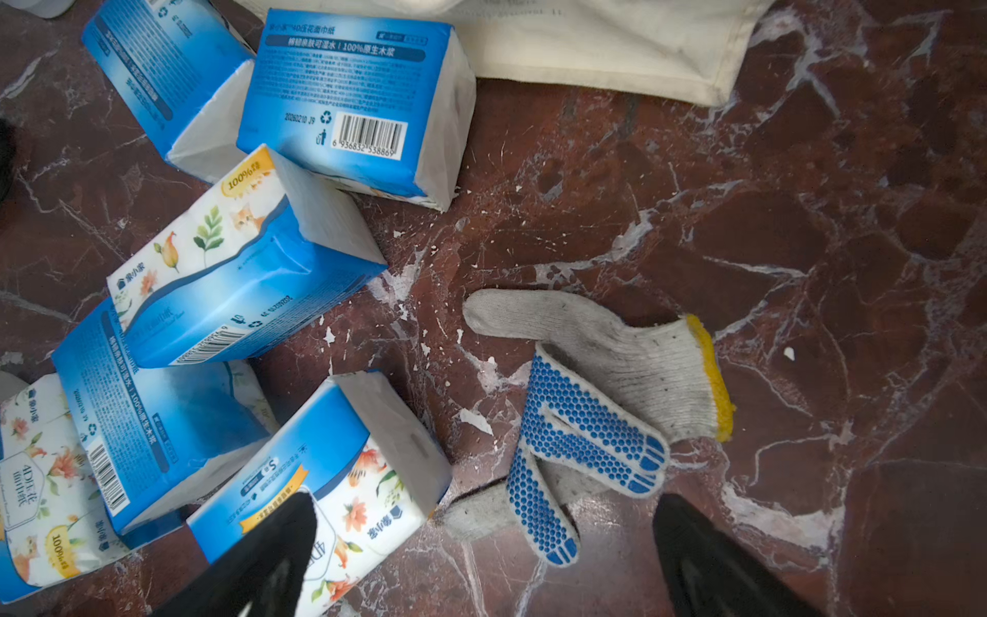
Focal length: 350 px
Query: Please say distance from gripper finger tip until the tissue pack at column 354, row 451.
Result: 12.0 centimeters.
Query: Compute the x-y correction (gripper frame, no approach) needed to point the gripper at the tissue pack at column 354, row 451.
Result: Left by 7.1 centimeters, down by 6.2 centimeters.
